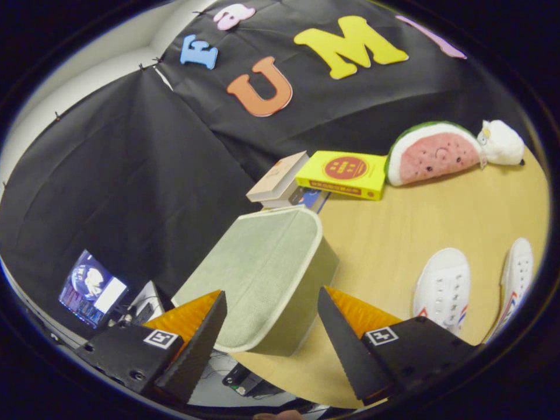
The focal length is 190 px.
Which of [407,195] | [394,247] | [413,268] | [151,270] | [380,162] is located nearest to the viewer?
[413,268]

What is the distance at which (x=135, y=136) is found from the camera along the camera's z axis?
73.8 centimetres

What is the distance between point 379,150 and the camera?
652mm

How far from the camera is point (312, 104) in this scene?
2.136ft

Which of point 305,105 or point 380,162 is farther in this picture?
point 305,105

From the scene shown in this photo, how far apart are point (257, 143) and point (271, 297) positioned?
0.881 meters

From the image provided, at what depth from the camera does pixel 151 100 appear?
73.8 centimetres

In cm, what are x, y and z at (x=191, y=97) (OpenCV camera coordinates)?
(-51.0, -76.1, 81.3)

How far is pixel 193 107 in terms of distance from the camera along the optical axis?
2.837 feet

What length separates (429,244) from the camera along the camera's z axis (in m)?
0.275

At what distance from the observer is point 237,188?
41.50 inches

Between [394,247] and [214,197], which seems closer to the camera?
[394,247]

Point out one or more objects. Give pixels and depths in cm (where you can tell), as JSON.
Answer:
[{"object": "yellow book", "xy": [346, 174], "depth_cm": 50.4}, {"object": "pale green fabric storage box", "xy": [268, 273]}, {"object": "lit screen", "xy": [91, 289]}, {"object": "wooden table", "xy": [420, 210], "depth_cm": 34.8}, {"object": "white plush toy", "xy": [500, 142]}, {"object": "watermelon-slice plush", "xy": [430, 153]}]

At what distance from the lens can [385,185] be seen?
481 millimetres

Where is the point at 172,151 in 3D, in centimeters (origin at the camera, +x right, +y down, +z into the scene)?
(-58.2, -37.0, 86.5)

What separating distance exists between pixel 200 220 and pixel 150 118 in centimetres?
77.5

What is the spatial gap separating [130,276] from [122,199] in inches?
20.01

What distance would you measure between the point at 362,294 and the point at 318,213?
32.4 cm
